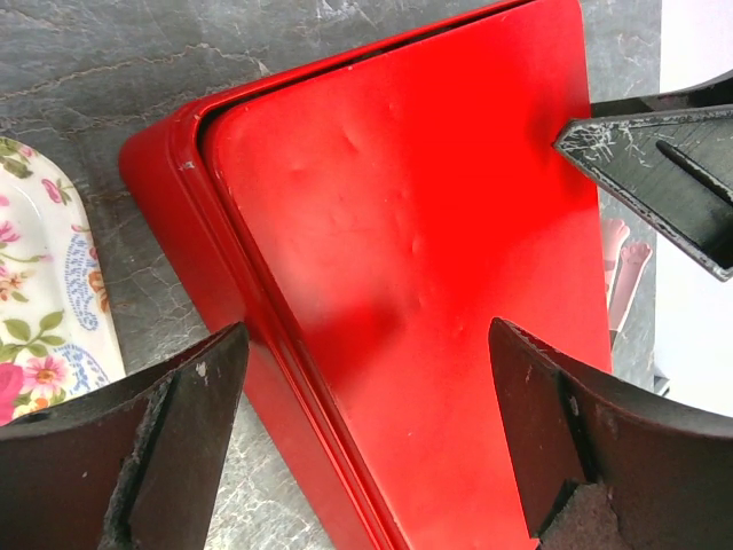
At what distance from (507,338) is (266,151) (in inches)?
3.31

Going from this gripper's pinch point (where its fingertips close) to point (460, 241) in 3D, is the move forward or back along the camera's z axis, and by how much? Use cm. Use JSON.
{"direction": "forward", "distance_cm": 2.1}

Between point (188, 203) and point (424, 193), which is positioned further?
point (424, 193)

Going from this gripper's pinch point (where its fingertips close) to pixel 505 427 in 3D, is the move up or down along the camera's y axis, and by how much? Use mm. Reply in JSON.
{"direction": "down", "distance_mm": 26}

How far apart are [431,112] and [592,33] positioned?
0.33 m

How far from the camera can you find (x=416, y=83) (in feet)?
0.48

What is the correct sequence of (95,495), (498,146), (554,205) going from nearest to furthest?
(95,495) < (498,146) < (554,205)

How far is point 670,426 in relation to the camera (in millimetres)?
65

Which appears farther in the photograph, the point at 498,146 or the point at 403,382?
the point at 498,146

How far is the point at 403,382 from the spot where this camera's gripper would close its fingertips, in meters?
0.02

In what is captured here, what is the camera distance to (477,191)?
0.17m

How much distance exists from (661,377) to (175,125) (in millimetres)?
709

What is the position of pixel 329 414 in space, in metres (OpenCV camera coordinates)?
(-0.014, 0.043, 0.139)

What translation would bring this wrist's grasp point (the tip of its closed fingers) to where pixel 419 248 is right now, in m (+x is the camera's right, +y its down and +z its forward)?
(0.018, -0.028, 0.006)

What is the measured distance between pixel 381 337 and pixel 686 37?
1.932 feet

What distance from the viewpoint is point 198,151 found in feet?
0.36

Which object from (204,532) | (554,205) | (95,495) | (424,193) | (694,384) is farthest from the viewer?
(694,384)

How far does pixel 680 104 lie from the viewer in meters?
0.22

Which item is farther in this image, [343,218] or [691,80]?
[691,80]

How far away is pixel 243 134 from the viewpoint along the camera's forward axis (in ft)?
0.36

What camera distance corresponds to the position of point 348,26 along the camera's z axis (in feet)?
0.71

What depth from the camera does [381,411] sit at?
0.15m

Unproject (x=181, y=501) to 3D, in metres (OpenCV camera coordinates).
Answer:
(-0.041, 0.048, 0.096)

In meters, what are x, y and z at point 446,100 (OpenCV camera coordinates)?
(0.026, -0.062, 0.158)

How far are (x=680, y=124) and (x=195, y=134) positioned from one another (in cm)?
16.5

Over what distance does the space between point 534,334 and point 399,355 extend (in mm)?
93

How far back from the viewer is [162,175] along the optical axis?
12.5 centimetres
